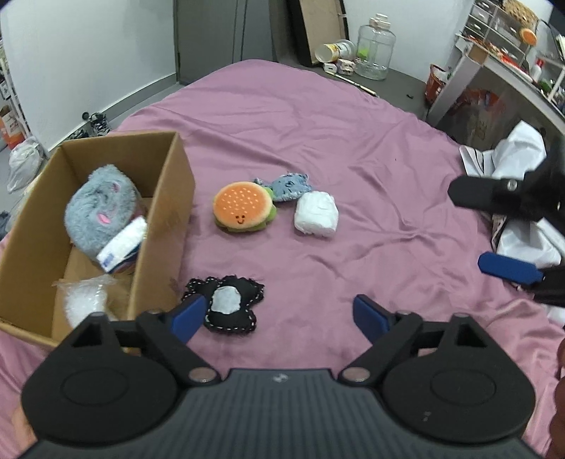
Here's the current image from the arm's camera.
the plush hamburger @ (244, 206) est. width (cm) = 6.0
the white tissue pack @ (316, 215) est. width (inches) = 1.7
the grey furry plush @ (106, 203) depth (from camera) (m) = 0.201
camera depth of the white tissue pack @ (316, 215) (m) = 0.257
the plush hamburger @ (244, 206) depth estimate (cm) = 25.4
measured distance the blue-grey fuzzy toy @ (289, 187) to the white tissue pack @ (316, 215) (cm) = 4.7
